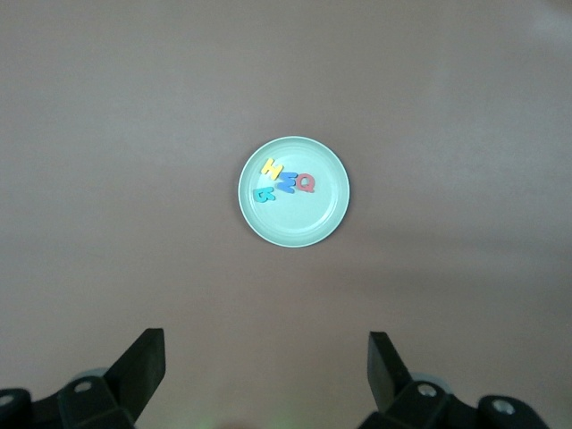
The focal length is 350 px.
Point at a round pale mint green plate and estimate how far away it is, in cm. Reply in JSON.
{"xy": [297, 219], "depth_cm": 64.9}
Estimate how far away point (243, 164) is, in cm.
64.4
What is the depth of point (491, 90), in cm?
62.3
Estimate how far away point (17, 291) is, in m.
0.678
